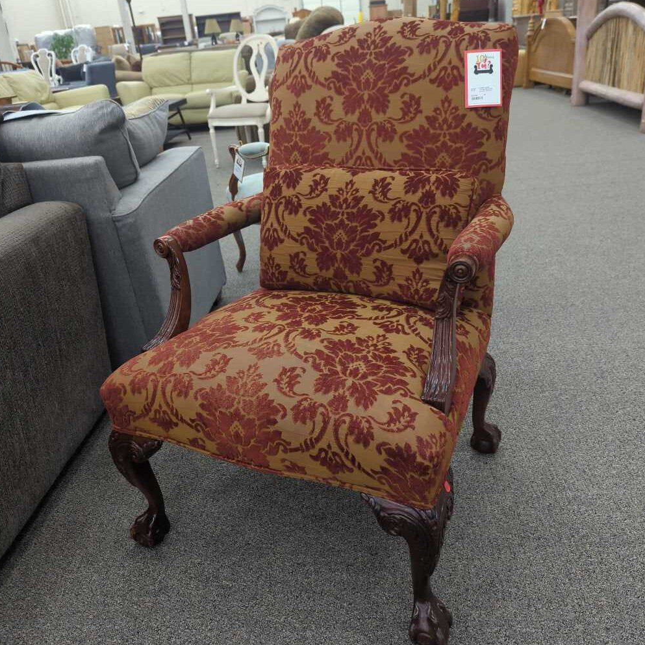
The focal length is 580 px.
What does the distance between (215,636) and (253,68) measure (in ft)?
15.3

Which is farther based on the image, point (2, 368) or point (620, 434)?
point (620, 434)

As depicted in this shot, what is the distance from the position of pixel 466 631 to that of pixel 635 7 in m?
4.72

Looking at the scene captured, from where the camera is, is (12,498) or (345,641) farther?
(12,498)

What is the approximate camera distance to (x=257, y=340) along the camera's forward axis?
1.08 metres

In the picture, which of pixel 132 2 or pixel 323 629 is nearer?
pixel 323 629

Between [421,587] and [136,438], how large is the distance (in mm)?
581

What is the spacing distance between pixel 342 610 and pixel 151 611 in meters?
0.36

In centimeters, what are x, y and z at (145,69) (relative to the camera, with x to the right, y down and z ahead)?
(-208, -299, 685)

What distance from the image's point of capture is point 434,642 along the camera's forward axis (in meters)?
0.96

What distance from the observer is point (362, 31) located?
1266 mm

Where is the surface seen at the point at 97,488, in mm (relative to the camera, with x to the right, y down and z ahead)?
(-553, 408, 1427)

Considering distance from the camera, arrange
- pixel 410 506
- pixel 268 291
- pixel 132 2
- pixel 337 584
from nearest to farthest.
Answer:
pixel 410 506 → pixel 337 584 → pixel 268 291 → pixel 132 2

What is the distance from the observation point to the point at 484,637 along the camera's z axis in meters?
0.99

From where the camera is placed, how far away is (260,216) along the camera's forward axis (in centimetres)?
139

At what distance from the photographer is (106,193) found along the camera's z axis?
60.6 inches

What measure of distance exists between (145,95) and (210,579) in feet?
22.0

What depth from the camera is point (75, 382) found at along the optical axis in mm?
1467

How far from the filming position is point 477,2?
33.1ft

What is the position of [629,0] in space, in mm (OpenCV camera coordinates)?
(3264, -3422, 6149)

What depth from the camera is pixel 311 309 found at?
1192 mm

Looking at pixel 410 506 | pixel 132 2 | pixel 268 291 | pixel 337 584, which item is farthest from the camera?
pixel 132 2

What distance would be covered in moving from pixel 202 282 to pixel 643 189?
249cm
